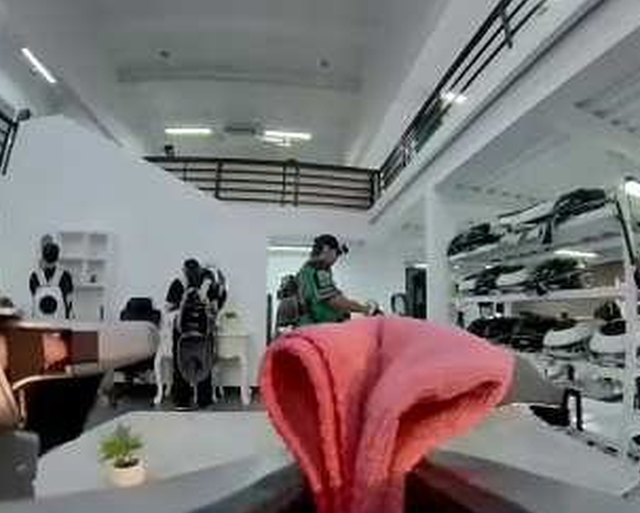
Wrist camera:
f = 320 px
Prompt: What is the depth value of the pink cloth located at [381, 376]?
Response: 8.7 cm.

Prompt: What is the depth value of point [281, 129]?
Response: 670.1 cm.

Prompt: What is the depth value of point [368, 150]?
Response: 612.4 cm.

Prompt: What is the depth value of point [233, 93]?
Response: 627.0 cm.

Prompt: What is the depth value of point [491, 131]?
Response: 221.0 cm.

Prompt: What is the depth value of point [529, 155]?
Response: 274.1 cm.

